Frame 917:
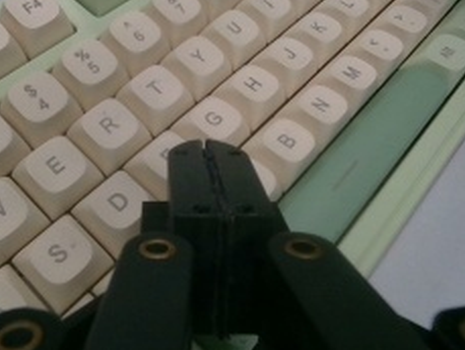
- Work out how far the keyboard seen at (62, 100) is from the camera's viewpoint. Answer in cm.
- 11.6 centimeters
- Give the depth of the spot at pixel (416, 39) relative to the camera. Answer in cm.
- 16.8 centimeters
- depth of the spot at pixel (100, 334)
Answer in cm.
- 5.1 centimeters
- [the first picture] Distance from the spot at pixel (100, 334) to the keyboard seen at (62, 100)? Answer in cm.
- 8.3 centimeters
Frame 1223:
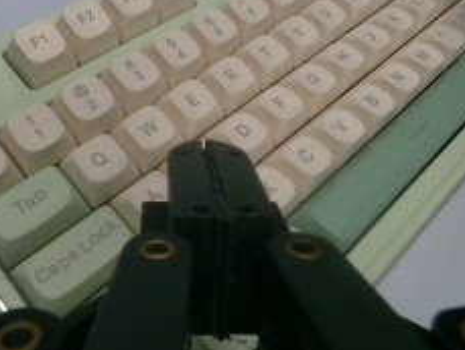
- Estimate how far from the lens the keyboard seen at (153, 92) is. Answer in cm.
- 14.3 centimeters
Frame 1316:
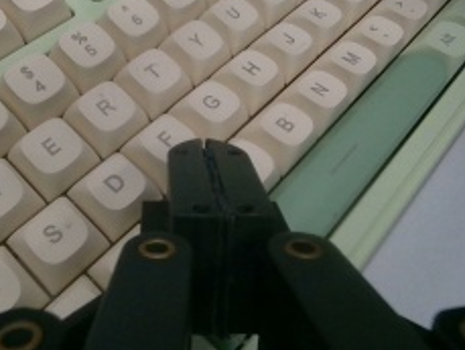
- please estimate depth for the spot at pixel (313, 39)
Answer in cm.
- 15.0 centimeters
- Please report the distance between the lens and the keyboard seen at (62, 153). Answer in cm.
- 10.8 centimeters
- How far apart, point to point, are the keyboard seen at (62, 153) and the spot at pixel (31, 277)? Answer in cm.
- 3.2 centimeters
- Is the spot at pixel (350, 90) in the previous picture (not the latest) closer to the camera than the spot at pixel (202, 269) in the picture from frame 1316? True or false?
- false
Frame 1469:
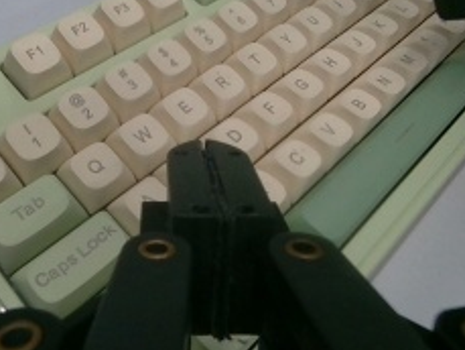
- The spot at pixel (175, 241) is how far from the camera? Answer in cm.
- 7.1 centimeters
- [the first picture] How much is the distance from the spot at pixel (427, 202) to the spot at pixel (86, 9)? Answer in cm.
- 13.5 centimeters
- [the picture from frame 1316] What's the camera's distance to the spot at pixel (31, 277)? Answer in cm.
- 9.5 centimeters
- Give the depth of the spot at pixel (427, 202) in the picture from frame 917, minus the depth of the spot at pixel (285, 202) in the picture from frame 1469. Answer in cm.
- 2.6 centimeters
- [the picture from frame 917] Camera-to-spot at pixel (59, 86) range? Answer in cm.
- 11.7 centimeters
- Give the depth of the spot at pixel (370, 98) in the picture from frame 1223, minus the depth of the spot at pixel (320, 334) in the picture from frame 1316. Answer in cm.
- 11.1 centimeters
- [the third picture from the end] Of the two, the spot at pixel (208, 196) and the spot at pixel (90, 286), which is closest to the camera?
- the spot at pixel (208, 196)
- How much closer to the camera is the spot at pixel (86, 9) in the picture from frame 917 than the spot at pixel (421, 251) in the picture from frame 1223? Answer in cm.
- 2.9 centimeters
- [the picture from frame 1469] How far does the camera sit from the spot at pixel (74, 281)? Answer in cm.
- 11.0 centimeters
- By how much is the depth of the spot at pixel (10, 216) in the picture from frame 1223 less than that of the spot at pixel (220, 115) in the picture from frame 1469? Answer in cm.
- 4.6 centimeters
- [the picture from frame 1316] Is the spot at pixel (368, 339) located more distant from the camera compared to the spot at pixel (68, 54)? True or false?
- false
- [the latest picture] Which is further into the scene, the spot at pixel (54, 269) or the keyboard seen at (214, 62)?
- the keyboard seen at (214, 62)
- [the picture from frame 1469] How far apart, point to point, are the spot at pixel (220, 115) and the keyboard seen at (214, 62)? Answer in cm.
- 2.4 centimeters
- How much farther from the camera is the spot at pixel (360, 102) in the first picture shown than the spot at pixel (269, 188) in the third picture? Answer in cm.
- 2.7 centimeters
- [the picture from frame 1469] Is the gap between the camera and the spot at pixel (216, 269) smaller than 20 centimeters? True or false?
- true
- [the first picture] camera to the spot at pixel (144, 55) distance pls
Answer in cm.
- 13.2 centimeters
